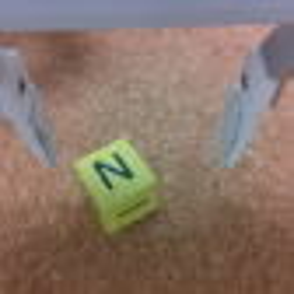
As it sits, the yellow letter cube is 3 cm tall.
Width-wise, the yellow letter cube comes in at 3 cm.
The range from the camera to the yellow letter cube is 19 cm.
